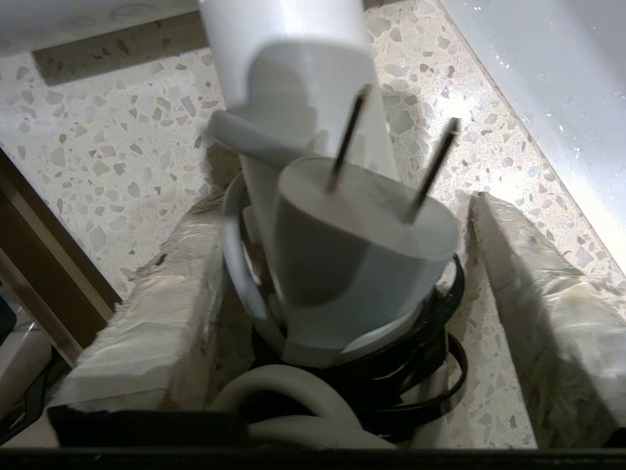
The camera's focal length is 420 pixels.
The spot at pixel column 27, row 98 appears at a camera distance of 13.1 centimeters.
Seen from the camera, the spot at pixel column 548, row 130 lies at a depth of 25.5 centimeters.
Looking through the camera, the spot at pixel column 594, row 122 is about 25.3 centimeters away.
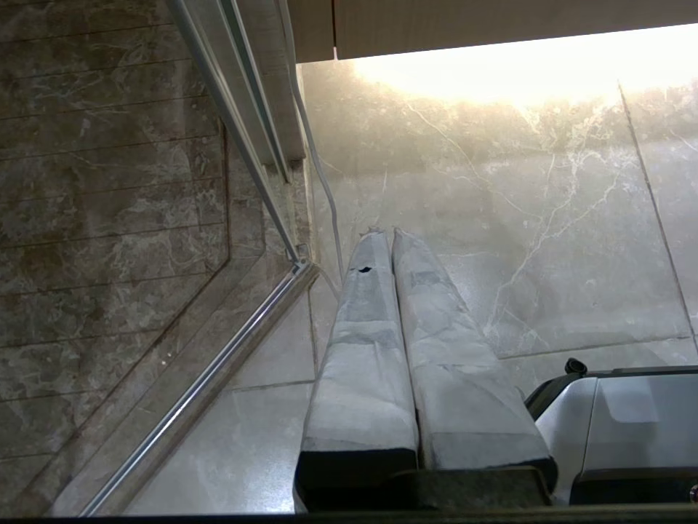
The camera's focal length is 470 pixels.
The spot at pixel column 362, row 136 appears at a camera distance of 80.6 centimeters.
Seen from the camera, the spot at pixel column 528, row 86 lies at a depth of 83.2 centimeters.
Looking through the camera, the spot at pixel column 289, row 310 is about 72.3 centimeters away.
